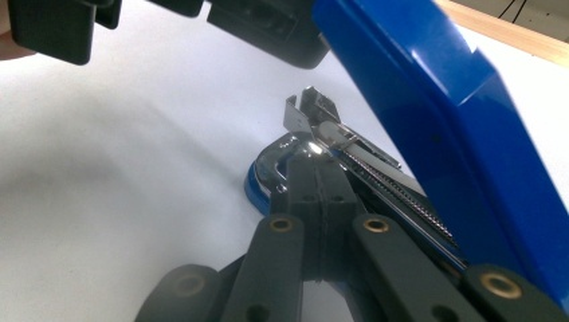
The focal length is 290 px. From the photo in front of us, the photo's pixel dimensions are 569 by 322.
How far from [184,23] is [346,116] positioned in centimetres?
14.9

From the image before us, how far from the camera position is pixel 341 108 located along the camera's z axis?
6.75 inches

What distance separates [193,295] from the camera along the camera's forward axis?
0.149 feet

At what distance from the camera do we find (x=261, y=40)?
3.39 inches

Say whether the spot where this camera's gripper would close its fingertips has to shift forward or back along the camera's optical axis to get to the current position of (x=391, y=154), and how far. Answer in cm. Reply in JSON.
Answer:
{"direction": "forward", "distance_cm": 3.8}

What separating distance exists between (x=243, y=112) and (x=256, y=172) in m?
0.056

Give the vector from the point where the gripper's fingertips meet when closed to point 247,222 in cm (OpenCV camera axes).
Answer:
(-2.4, 2.0, 1.1)

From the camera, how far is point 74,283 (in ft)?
0.347

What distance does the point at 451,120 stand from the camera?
0.194 ft

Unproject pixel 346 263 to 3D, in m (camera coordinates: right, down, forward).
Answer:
(0.015, 0.024, 0.069)

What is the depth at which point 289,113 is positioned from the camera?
10.7 centimetres

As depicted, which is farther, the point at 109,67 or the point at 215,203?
the point at 109,67

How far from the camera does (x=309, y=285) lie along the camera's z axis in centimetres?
10.8

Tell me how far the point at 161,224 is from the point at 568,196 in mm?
188

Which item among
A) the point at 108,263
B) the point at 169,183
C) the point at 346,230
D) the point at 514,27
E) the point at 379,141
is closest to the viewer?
the point at 346,230

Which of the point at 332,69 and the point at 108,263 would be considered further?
the point at 332,69

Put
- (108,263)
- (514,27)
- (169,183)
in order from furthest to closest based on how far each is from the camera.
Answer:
(514,27) > (169,183) > (108,263)

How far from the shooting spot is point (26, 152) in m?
0.142

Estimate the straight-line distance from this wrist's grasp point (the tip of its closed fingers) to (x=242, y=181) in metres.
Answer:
0.037

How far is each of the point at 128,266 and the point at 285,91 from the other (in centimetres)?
12.2

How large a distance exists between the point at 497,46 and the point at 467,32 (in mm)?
25

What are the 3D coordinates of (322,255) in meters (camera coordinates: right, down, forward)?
(0.009, 0.023, 0.069)

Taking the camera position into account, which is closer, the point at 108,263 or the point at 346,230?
the point at 346,230

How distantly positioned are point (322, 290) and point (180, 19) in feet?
0.727

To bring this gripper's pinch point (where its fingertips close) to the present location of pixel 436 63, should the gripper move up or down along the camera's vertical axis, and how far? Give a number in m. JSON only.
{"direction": "up", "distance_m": 0.027}

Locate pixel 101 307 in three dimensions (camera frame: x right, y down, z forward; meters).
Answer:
(-0.064, 0.052, 0.101)

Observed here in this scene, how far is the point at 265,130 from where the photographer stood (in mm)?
157
